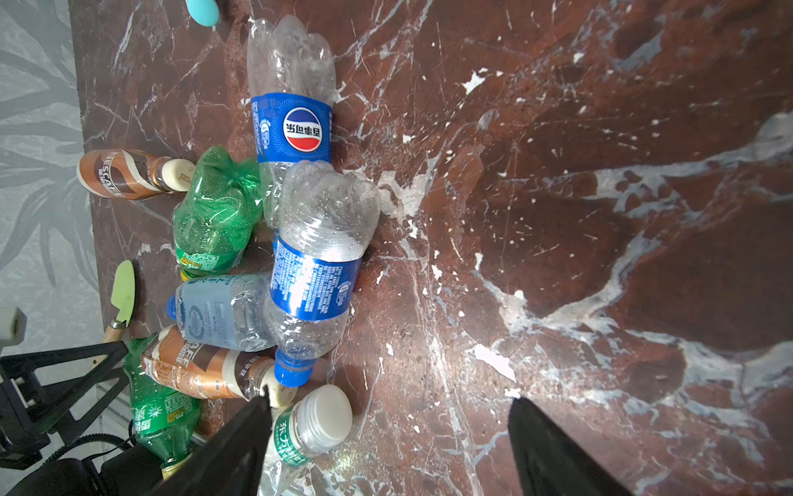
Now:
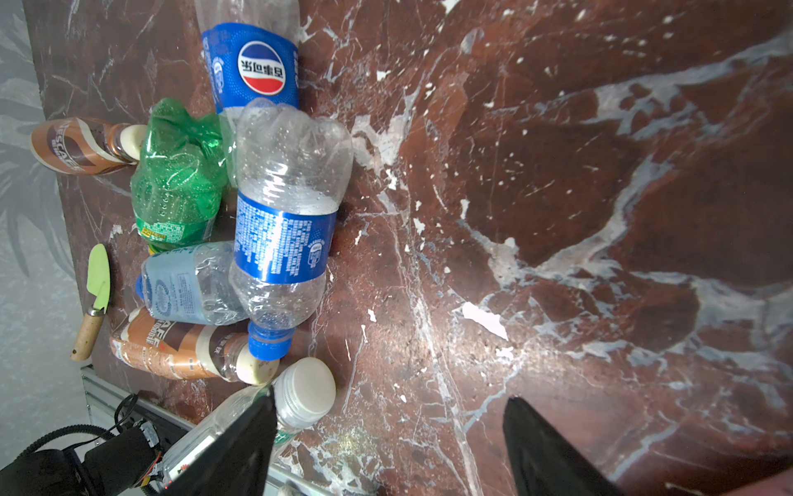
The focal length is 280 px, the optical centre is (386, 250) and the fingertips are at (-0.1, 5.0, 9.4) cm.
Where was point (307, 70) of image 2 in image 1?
[340, 127]
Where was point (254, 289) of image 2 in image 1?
[288, 324]
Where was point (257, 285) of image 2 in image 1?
[291, 321]
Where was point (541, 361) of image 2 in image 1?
[546, 403]
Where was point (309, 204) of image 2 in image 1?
[342, 252]
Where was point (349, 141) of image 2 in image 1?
[376, 195]
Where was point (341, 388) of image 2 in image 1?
[357, 415]
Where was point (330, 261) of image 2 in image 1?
[352, 296]
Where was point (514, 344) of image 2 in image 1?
[521, 386]
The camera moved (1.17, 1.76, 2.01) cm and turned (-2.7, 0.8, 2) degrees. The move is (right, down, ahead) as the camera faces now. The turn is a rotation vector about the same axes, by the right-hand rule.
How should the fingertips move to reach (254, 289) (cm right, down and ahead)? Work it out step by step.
In image 1: (288, 324)
Lens distortion: small
Corrected for the turn = (288, 324) rotated by (2.7, -0.8, -2) degrees = (287, 314)
Parallax in x = 287 - 254 = 33 px
Pixels from centre = 287 - 386 = -99 px
Depth = (focal length * move right - pixels from centre * move ahead) / parallax = (280 * 1.17 - (-99) * 2.01) / 33 = (327.6 - (-198.99)) / 33 = 526.59 / 33 = 16.0 cm
Right of the camera = (x - centre x) * depth / focal length = (254 - 386) * 16.0 / 280 = -7.5 cm
Down from the camera = (y - centre y) * depth / focal length = (289 - 250) * 16.0 / 280 = 2.2 cm
Offset = (right, down, depth) - fingertips = (-7.5, 2.2, 16.0) - (-0.1, 5.0, 9.4) = (-7.4, -2.8, 6.6) cm
Between the fingers? no
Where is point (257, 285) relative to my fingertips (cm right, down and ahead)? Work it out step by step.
In image 1: (291, 321)
Lens distortion: small
Corrected for the turn = (291, 321) rotated by (2.7, -0.8, -2) degrees = (290, 311)
Parallax in x = 290 - 257 = 33 px
Pixels from centre = 290 - 386 = -96 px
Depth = (focal length * move right - pixels from centre * move ahead) / parallax = (280 * 1.17 - (-96) * 2.01) / 33 = (327.6 - (-192.96)) / 33 = 520.56 / 33 = 15.8 cm
Right of the camera = (x - centre x) * depth / focal length = (257 - 386) * 15.8 / 280 = -7.3 cm
Down from the camera = (y - centre y) * depth / focal length = (285 - 250) * 15.8 / 280 = 2.0 cm
Offset = (right, down, depth) - fingertips = (-7.3, 2.0, 15.8) - (-0.1, 5.0, 9.4) = (-7.2, -3.0, 6.4) cm
Between the fingers? no
